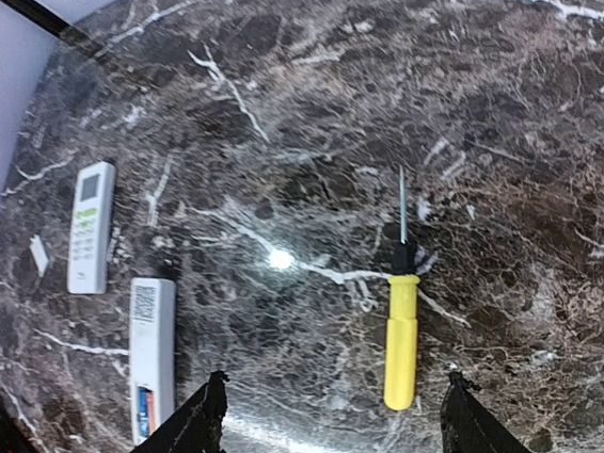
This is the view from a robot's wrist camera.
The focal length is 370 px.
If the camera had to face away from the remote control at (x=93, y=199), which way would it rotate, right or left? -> right
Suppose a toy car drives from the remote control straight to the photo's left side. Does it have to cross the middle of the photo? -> no
